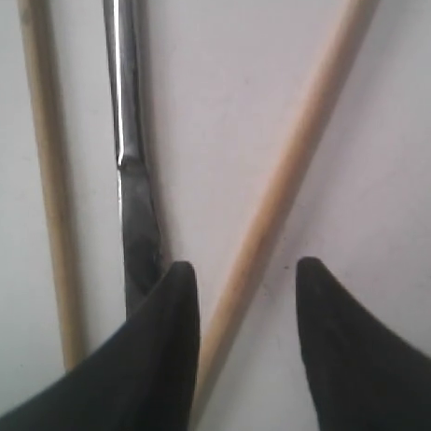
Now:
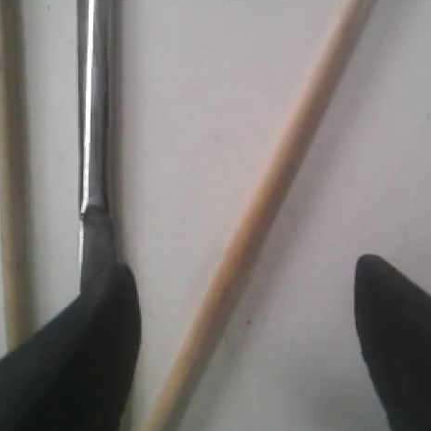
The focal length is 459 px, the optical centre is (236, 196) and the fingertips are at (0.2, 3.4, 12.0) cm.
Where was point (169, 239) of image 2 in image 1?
[205, 189]
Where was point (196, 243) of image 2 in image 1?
[231, 191]
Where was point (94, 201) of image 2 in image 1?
[130, 152]
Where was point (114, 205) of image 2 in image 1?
[149, 154]
